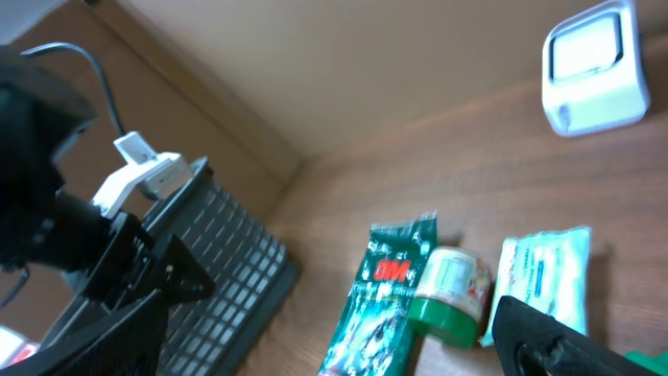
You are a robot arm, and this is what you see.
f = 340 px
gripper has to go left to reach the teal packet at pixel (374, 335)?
Nope

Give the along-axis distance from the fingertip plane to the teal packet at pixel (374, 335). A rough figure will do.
9 in

